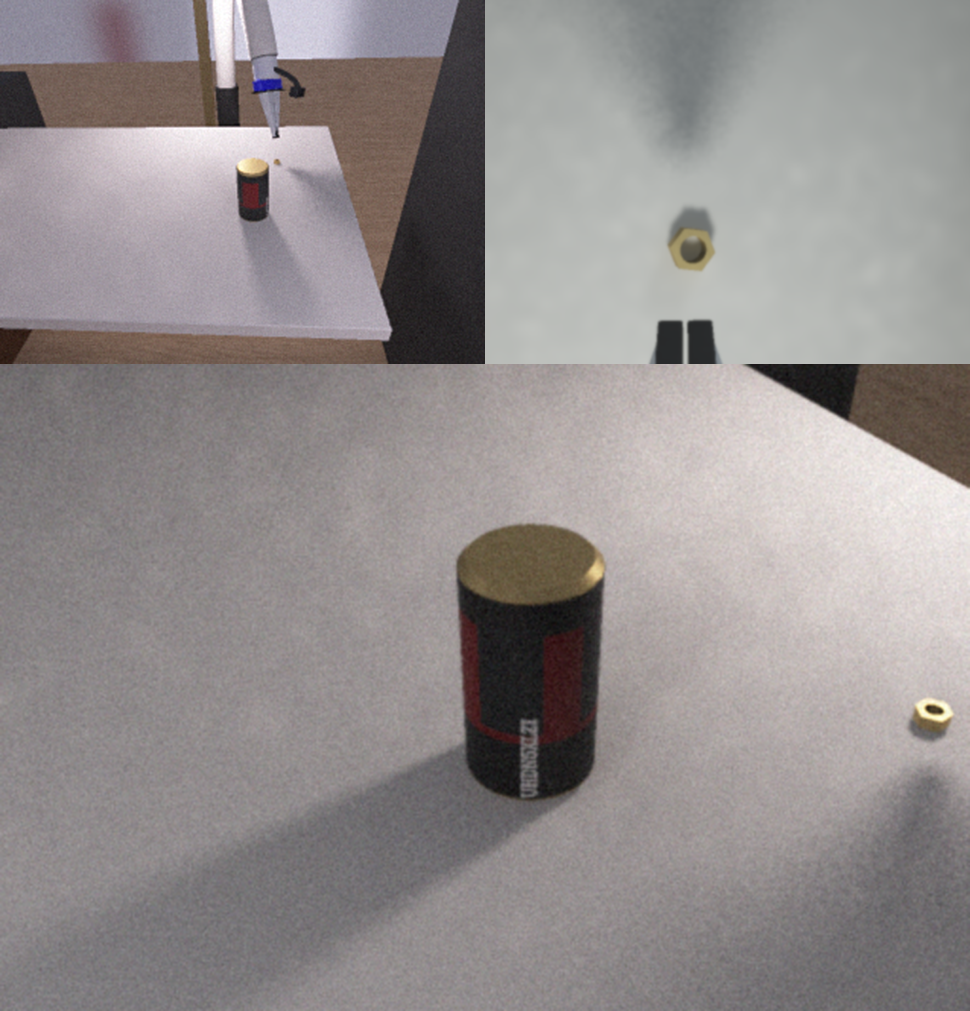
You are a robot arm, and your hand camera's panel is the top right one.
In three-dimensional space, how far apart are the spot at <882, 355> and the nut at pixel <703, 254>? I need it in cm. roughly 10.1 centimeters
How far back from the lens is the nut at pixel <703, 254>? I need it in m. roughly 0.172 meters
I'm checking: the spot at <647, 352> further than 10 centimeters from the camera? yes
